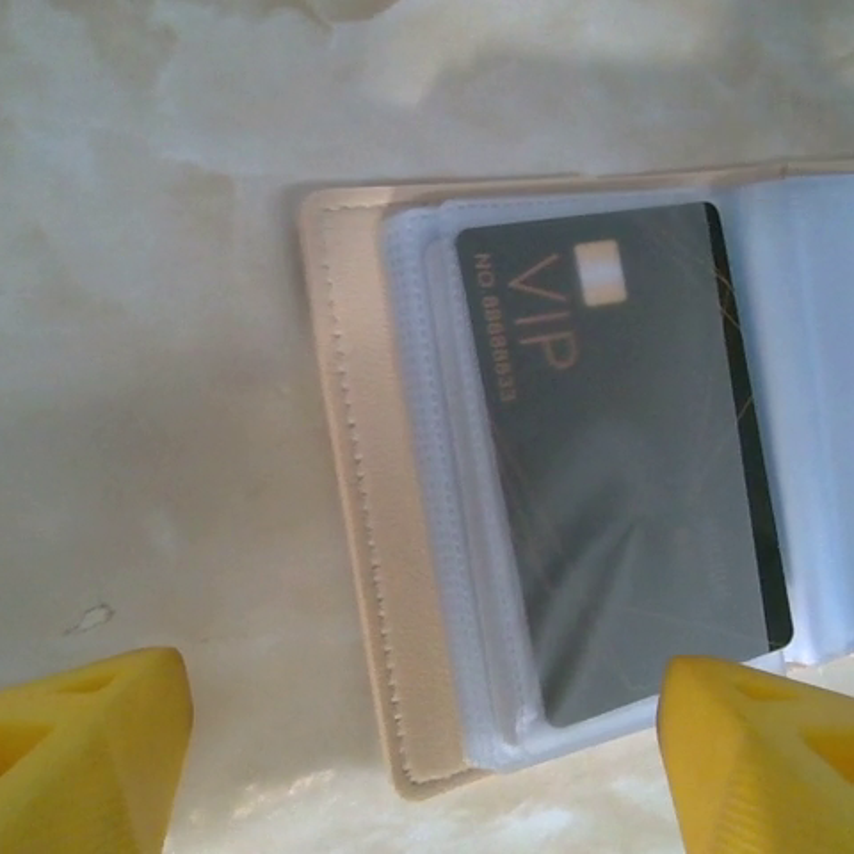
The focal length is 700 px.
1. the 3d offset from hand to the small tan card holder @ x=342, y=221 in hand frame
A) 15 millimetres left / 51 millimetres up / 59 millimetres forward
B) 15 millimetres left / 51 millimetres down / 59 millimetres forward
A
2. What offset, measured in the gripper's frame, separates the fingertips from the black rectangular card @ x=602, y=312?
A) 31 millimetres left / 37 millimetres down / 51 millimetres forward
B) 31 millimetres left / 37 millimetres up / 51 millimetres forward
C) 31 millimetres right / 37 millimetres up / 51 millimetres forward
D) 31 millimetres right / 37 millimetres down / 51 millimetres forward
C
